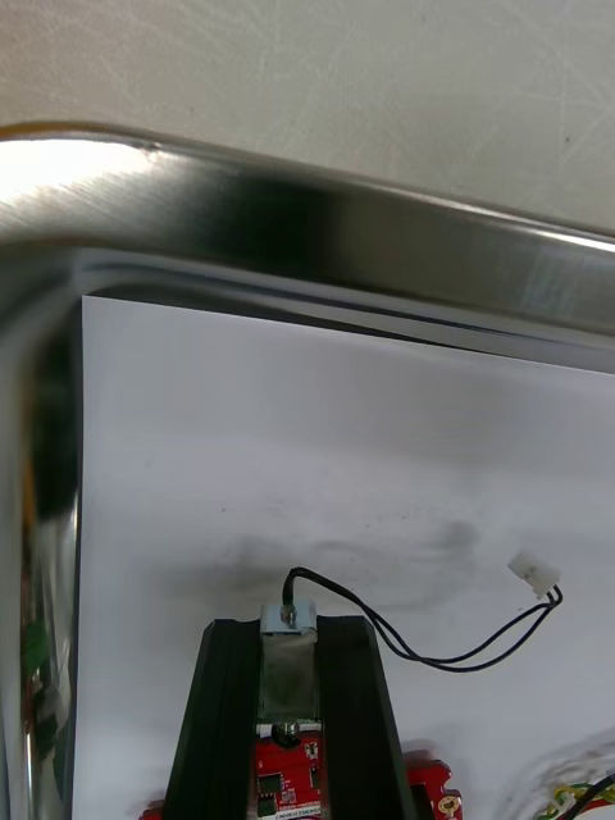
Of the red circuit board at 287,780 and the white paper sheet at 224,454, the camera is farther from the red circuit board.
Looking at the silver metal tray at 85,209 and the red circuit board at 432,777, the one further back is the red circuit board.
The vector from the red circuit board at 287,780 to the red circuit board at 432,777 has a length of 4.0 cm.
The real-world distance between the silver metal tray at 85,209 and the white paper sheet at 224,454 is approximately 5.4 cm.
